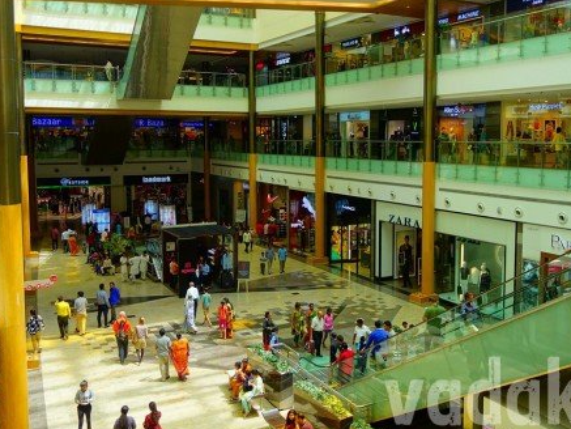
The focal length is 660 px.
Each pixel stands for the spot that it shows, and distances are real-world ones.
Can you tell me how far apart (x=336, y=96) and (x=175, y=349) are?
45.1ft

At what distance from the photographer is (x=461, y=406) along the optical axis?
40.5 feet

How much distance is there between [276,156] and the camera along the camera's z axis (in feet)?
102

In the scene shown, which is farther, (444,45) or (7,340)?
(444,45)

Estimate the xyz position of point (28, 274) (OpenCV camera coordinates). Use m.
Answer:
(-7.96, 1.84, 20.87)

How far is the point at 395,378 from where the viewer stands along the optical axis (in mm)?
11506

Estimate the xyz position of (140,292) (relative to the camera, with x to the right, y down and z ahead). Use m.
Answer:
(-4.93, 2.65, 22.74)

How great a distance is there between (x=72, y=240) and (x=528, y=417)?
24548 millimetres

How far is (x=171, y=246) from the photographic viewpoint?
76.4 ft

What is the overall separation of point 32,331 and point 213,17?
62.8 feet

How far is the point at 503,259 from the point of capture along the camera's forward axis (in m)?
17.7

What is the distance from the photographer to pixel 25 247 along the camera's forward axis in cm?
2191

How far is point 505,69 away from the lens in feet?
54.3

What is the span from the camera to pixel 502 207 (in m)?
16.9

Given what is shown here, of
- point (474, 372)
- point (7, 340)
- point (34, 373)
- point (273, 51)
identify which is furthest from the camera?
point (273, 51)

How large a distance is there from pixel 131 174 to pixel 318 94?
56.3 ft

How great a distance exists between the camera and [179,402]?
1323 cm

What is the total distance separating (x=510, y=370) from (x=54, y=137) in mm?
33064

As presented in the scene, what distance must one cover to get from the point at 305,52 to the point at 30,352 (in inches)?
865

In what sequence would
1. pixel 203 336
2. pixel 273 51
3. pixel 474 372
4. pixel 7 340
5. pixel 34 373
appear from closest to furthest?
pixel 7 340
pixel 474 372
pixel 34 373
pixel 203 336
pixel 273 51

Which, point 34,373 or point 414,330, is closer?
point 414,330

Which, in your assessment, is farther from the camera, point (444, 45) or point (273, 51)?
point (273, 51)

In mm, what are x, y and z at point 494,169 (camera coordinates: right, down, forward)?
(5539, -1195, 17123)
